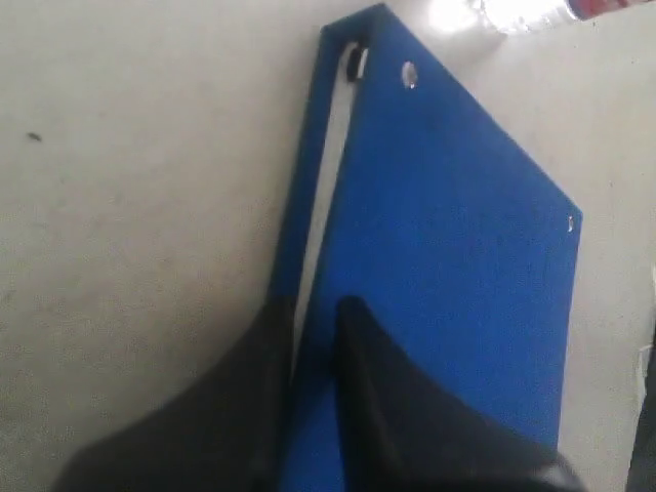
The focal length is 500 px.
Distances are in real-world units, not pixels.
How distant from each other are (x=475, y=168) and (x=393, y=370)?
127mm

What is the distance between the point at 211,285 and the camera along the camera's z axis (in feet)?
0.425

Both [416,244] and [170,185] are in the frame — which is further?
[416,244]

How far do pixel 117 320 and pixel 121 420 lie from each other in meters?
0.022

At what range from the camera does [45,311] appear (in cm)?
10.2

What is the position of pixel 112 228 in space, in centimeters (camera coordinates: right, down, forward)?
(-4.7, 0.1, 11.2)

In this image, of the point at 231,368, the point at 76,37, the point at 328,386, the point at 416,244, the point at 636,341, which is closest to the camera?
the point at 231,368

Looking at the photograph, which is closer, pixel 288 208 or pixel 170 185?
pixel 170 185

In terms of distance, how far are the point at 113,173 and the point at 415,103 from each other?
97 mm

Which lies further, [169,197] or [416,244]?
[416,244]

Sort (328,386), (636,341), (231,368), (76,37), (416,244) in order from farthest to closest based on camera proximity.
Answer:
(636,341)
(416,244)
(328,386)
(76,37)
(231,368)

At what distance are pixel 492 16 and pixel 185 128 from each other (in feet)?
0.610

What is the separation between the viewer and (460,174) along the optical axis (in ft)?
0.608

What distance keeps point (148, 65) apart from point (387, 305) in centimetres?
9.2

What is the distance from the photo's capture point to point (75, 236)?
4.18 inches

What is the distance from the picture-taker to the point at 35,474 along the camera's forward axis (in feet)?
0.326

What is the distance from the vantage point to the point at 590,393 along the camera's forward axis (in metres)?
0.357

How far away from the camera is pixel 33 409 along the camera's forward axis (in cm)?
9.9

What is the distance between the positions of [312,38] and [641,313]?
45.5 centimetres

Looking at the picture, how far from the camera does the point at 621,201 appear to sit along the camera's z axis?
1.399ft

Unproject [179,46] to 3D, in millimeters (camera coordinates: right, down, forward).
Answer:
(-36, -44, 125)

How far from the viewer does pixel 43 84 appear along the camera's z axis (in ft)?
0.337

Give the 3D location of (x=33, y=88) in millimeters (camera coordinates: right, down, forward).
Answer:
(-58, -27, 101)
